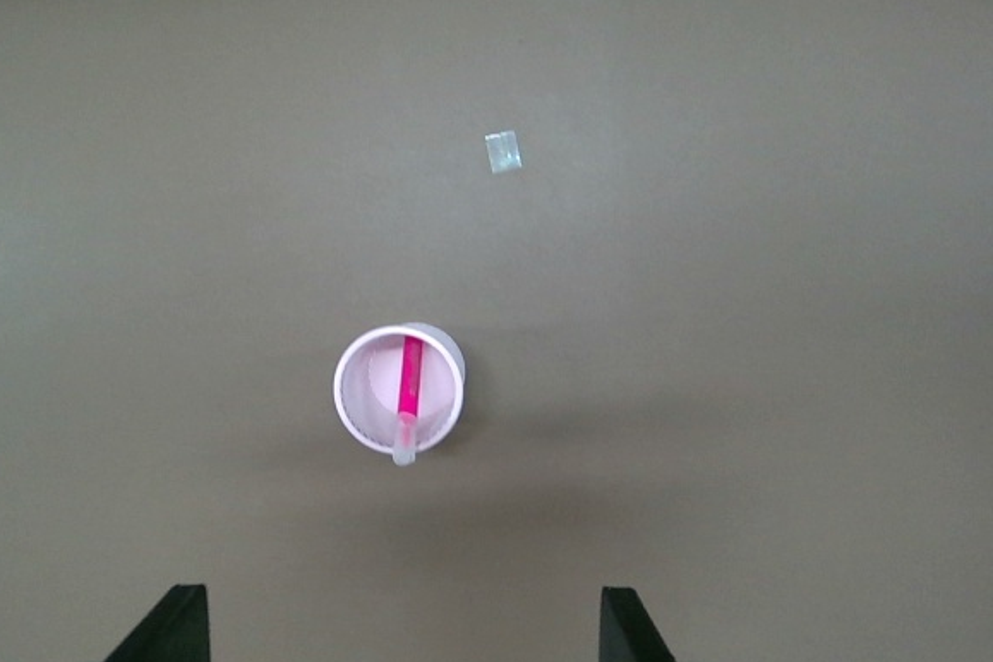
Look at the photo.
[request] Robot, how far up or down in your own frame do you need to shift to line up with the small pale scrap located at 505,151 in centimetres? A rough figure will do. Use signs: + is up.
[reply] +19
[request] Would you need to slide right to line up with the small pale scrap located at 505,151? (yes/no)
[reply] Yes
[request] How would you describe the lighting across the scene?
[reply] Dim and soft, with blurry shadows
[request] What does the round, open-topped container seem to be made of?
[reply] Probably plastic
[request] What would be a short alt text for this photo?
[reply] Pink stick-like object in a white cup on a plain surface
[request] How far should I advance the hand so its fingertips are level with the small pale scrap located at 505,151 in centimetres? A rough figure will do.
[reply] 38
